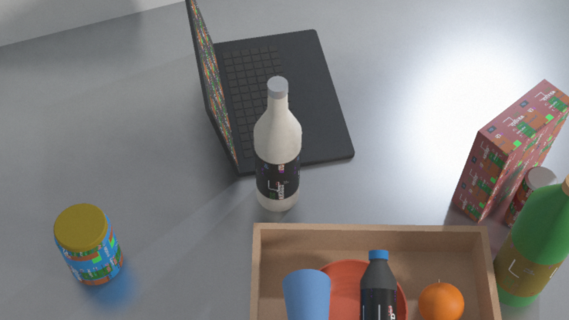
(1) For the log: distance between the cup at (x=307, y=306) and the jar at (x=88, y=244) in meters? Use a full sentence.
Solution: Going straight from the cup at (x=307, y=306) to the jar at (x=88, y=244) covers 0.34 m.
(2) Which is nearest the camera out of the jar at (x=88, y=244) and the surface at (x=301, y=113)? Use a full sentence.
Solution: Between the jar at (x=88, y=244) and the surface at (x=301, y=113), the one that comes first in depth is the jar at (x=88, y=244).
(3) Tell me the distance between the camera and the laptop at (x=245, y=90). Answer in meters. Use a full sentence.
Solution: The laptop at (x=245, y=90) appears at a camera distance of 1.42 m.
(4) How far is the bottle at (x=378, y=306) from me, looking through this camera in meters? Use a full sentence.
Solution: Seen from the camera, the bottle at (x=378, y=306) lies at a depth of 1.06 m.
(5) Can you estimate how far the bottle at (x=378, y=306) is from the laptop at (x=245, y=90) in meters? Use a full sentence.
Solution: Going straight from the laptop at (x=245, y=90) to the bottle at (x=378, y=306) covers 0.54 m.
(6) What's the distance from my viewpoint to the cup at (x=307, y=306) in meters? Use a full sentence.
Solution: The z-distance from the camera to the cup at (x=307, y=306) is 1.05 m.
(7) Give the depth of the surface at (x=66, y=159) relative to the camera. Answer in meters. Use a full sentence.
Solution: Measured from the camera, the surface at (x=66, y=159) is 1.34 m away.
